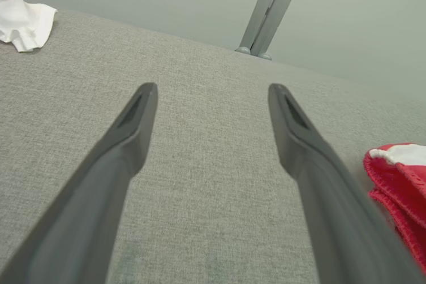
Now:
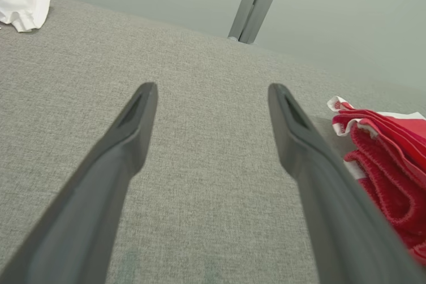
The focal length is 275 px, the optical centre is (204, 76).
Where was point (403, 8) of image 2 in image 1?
[423, 18]
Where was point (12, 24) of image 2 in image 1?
[11, 42]
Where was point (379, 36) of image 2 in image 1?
[397, 47]
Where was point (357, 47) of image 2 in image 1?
[374, 58]
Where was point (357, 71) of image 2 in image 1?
[373, 83]
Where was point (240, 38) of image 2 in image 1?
[252, 48]
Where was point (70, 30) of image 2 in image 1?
[75, 48]
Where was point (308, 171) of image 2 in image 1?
on the gripper
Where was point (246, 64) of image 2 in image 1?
[264, 84]
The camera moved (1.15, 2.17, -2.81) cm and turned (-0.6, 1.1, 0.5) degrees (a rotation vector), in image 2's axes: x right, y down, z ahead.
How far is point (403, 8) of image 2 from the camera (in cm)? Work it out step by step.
Match in image 1: (423, 18)
Lens distortion: too large to triangulate
Estimated depth ≈ 72.0 cm
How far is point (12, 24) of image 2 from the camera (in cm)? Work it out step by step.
Match in image 1: (11, 42)
Lens distortion: too large to triangulate
Estimated depth ≈ 29.0 cm
